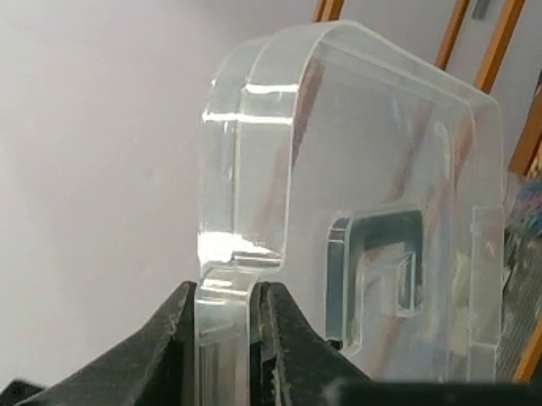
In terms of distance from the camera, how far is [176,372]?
0.087 metres

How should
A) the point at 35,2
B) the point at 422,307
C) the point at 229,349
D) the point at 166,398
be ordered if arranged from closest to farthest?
the point at 166,398, the point at 229,349, the point at 422,307, the point at 35,2

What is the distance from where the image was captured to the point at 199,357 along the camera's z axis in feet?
0.387

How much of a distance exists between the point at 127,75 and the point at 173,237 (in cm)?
20.2

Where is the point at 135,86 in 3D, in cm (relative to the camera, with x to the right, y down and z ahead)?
(-16.2, -13.9, 74.5)

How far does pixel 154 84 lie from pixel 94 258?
222 millimetres

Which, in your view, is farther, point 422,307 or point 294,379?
point 422,307

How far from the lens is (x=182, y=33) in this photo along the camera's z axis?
74.7cm

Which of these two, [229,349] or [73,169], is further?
[73,169]

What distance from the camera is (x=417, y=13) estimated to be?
760 mm

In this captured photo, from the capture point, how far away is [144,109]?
2.453ft

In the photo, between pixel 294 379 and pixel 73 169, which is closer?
pixel 294 379

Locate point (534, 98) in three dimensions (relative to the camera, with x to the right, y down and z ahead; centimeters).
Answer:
(28.9, -11.4, 68.5)

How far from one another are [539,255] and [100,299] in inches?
19.71

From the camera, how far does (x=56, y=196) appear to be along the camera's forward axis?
2.438ft

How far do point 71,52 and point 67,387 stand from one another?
0.717 m

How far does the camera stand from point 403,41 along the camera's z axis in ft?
2.498

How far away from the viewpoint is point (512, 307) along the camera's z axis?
0.642 metres

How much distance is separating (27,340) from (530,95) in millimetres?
661

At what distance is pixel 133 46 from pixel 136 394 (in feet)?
2.343

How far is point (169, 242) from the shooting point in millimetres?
759

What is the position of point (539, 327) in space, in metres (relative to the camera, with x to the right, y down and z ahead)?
(0.243, 0.113, 0.561)

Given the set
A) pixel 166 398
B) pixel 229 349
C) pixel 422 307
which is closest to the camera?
pixel 166 398
